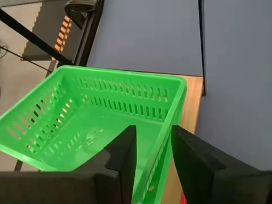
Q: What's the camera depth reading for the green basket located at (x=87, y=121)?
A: Roughly 218 millimetres
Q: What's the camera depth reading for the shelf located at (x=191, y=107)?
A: Roughly 203 millimetres
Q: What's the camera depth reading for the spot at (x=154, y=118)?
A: Roughly 196 millimetres
